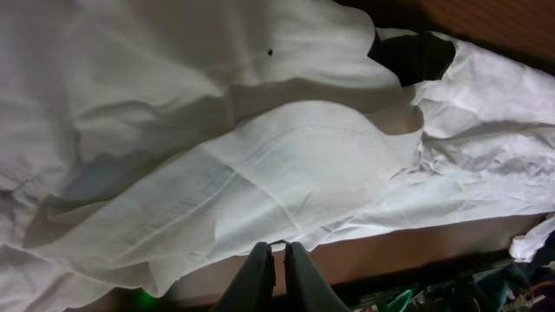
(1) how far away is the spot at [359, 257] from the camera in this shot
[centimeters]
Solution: 33.0
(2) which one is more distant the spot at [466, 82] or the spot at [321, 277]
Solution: spot at [466, 82]
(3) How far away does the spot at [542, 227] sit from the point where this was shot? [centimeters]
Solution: 49.4
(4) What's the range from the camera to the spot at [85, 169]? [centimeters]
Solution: 11.5
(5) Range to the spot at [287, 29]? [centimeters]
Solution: 11.1
